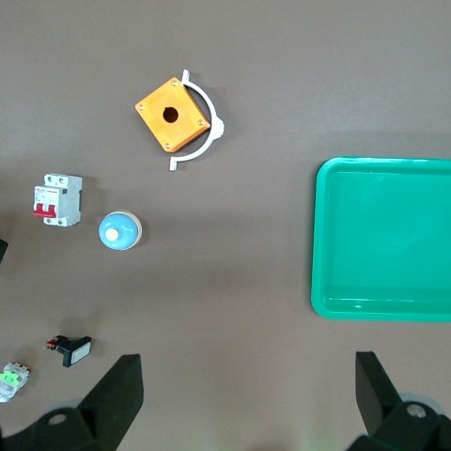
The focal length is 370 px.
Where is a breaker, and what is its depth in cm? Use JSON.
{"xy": [56, 204], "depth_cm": 53.0}
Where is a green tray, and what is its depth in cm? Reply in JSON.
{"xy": [419, 237], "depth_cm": 60.0}
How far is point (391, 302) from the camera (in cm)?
61.5
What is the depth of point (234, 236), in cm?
60.3
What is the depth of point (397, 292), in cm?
61.7
